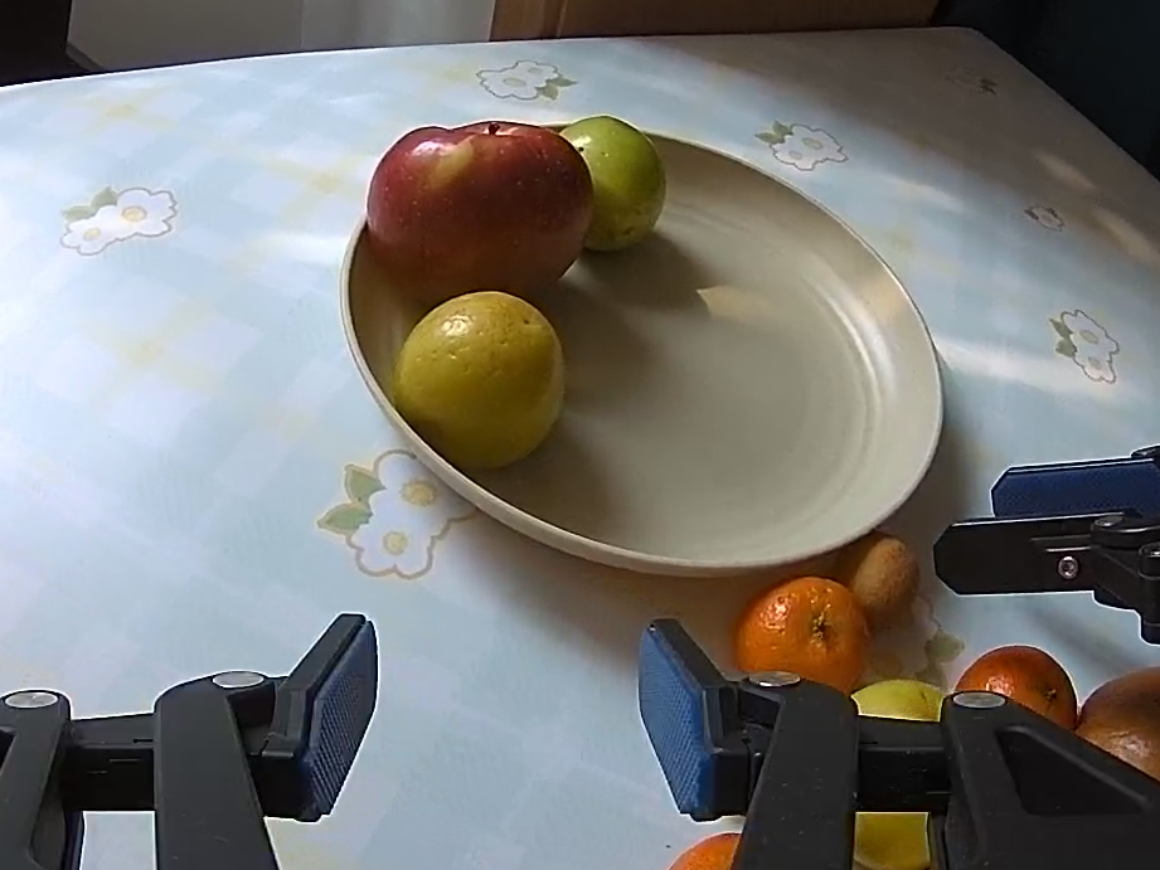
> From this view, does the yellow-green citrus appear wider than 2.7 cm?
Yes
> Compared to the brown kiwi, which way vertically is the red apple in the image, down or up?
Up
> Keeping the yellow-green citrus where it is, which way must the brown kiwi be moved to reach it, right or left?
Left
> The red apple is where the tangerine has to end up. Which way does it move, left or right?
Left
